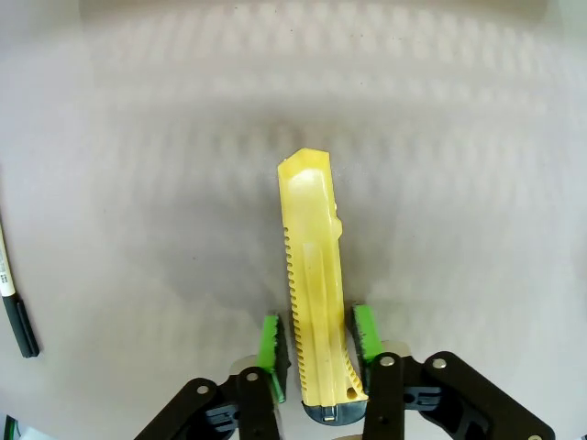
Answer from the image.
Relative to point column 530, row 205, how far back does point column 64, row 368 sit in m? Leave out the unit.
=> 0.044
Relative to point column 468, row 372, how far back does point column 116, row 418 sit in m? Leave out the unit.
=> 0.104
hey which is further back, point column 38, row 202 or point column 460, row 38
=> point column 38, row 202
